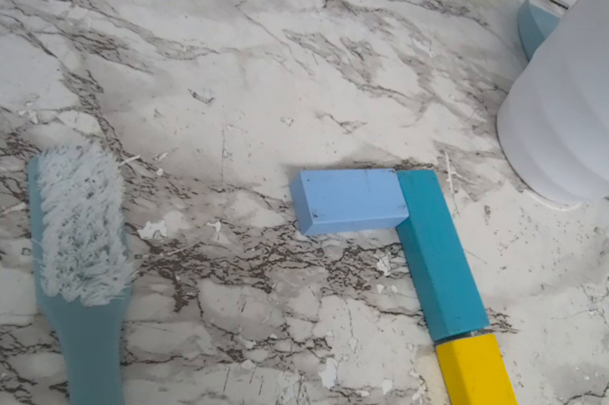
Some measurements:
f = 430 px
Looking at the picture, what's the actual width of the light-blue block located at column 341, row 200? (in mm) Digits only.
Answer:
31
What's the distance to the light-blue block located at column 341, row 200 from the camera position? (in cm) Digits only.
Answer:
22.3
